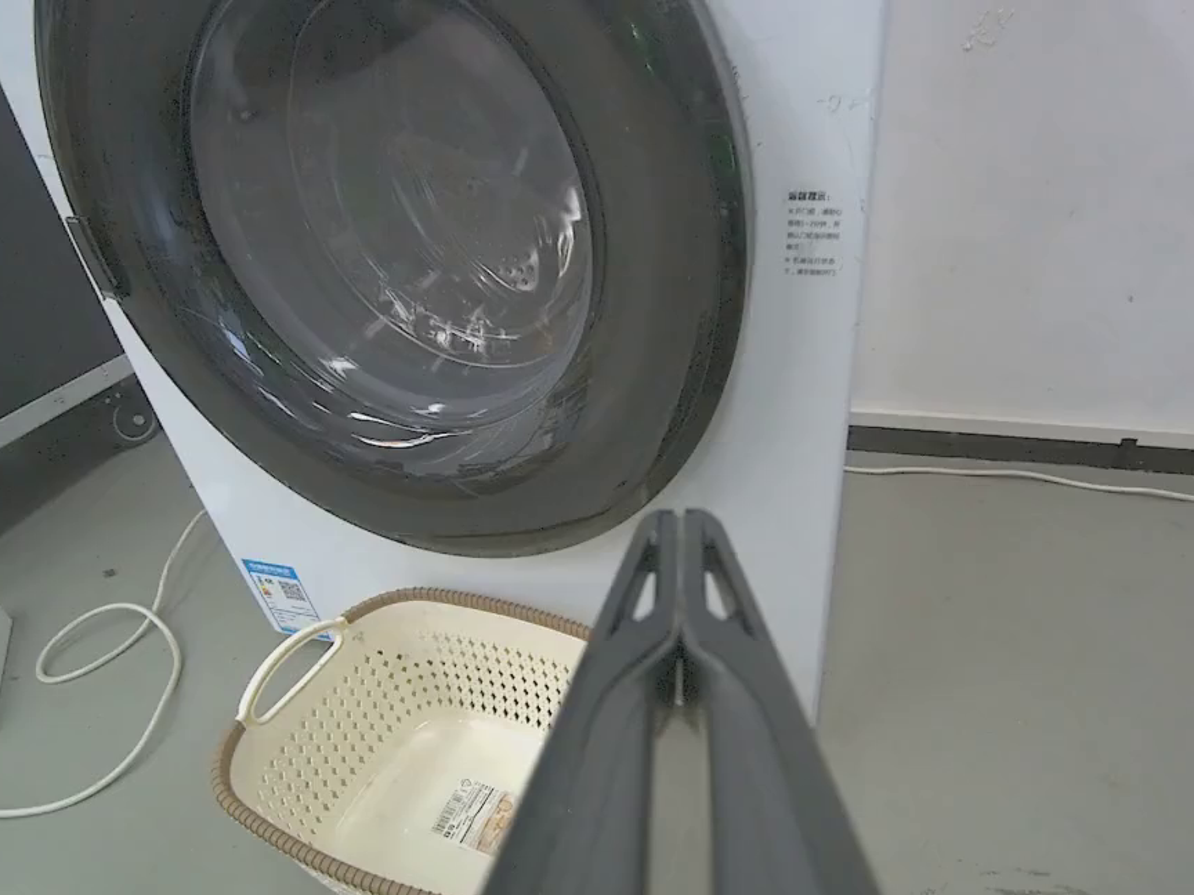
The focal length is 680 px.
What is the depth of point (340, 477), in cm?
54.4
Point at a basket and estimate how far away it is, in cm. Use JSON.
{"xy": [434, 602], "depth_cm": 63.1}
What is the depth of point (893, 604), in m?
0.792
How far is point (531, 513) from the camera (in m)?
0.500
